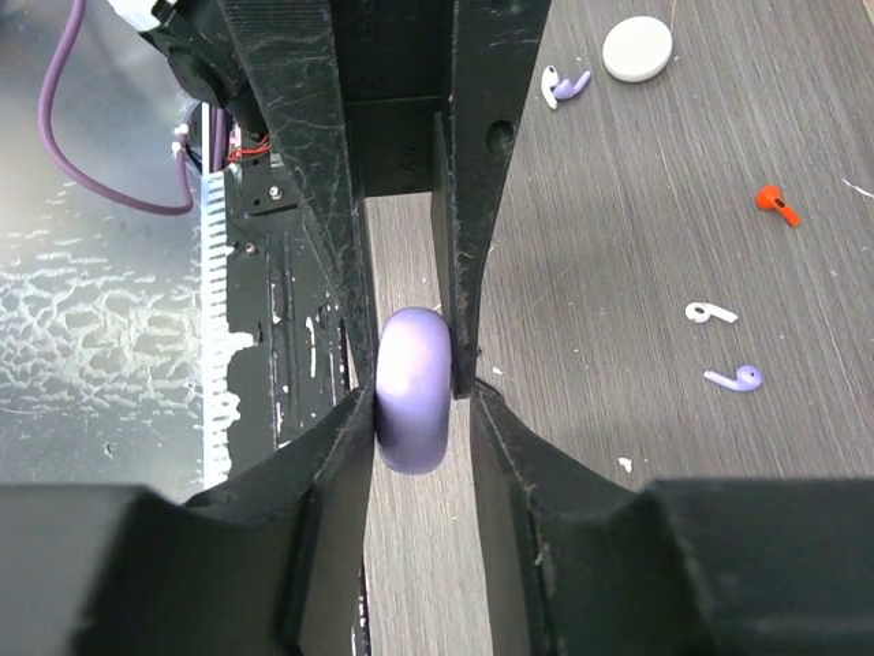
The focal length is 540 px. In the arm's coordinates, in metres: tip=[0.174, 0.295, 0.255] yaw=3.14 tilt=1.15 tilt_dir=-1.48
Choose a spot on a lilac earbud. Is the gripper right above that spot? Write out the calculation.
Lilac earbud: pixel (747, 381)
Spot straight below the gripper: (421, 398)
Offset right in the image ≈ 0.158 m
Offset up in the image ≈ 0.038 m
Image right, in the arm's axes = (cos(yaw), sin(yaw)) = (cos(3.14), sin(3.14)) = (-1.000, 0.002)
Image up, in the arm's axes = (-sin(yaw), cos(yaw)) = (-0.002, -1.000)
Move = offset right · image right + offset up · image up = 0.158 · (-1.000, 0.002) + 0.038 · (-0.002, -1.000) = (-0.158, -0.038) m
Goal = tip + move = (0.174, 0.295) + (-0.158, -0.038) = (0.016, 0.257) m
Length of the move = √((-0.158)² + (-0.038)²) = 0.163 m
Lined up (within 0.02 m)? 0.163 ≥ 0.02, so no
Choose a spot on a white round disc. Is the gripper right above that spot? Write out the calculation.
White round disc: pixel (635, 53)
Spot straight below the gripper: (421, 398)
Offset right in the image ≈ 0.114 m
Offset up in the image ≈ 0.285 m
Image right, in the arm's axes = (cos(yaw), sin(yaw)) = (cos(3.14), sin(3.14)) = (-1.000, 0.002)
Image up, in the arm's axes = (-sin(yaw), cos(yaw)) = (-0.002, -1.000)
Move = offset right · image right + offset up · image up = 0.114 · (-1.000, 0.002) + 0.285 · (-0.002, -1.000) = (-0.115, -0.285) m
Goal = tip + move = (0.174, 0.295) + (-0.115, -0.285) = (0.059, 0.010) m
Length of the move = √((-0.115)² + (-0.285)²) = 0.307 m
Lined up (within 0.02 m)? 0.307 ≥ 0.02, so no
